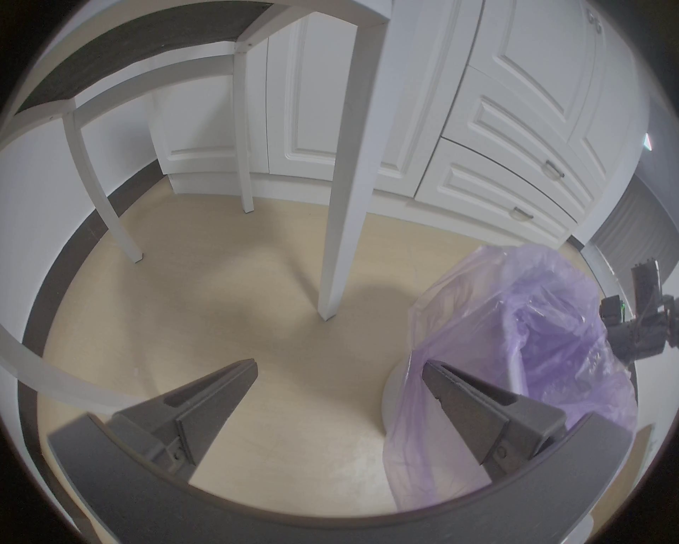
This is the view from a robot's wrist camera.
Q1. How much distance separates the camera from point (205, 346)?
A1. It's about 25 centimetres away.

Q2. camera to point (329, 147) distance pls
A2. Around 38 centimetres.

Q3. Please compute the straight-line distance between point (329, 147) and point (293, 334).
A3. Straight line: 41 centimetres.

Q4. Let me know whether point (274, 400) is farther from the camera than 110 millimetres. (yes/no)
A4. yes

